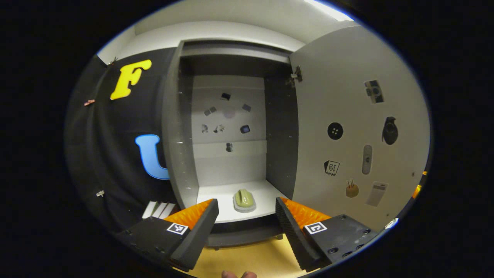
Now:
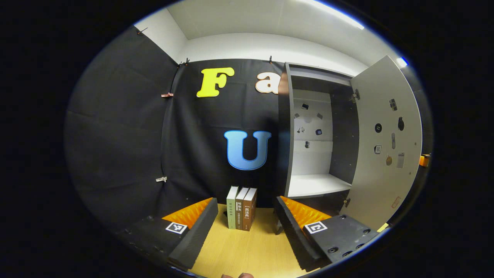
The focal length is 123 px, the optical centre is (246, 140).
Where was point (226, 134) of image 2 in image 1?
[137, 140]
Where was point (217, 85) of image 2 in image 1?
[130, 82]
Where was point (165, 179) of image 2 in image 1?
[102, 193]
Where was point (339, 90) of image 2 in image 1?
[276, 72]
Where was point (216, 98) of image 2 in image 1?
[129, 98]
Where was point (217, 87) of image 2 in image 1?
[129, 85]
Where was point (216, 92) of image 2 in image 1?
[127, 91]
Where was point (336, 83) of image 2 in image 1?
[270, 61]
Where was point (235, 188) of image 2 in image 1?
[153, 204]
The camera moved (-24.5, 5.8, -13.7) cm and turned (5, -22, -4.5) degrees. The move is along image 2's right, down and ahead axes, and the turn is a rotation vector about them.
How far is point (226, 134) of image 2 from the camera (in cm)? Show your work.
Same point in image 1: (137, 140)
Lens distortion: too large to triangulate
Estimated depth: about 81.0 cm
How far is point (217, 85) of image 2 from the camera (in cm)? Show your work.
Same point in image 1: (130, 82)
Lens distortion: too large to triangulate
Estimated depth: about 81.2 cm
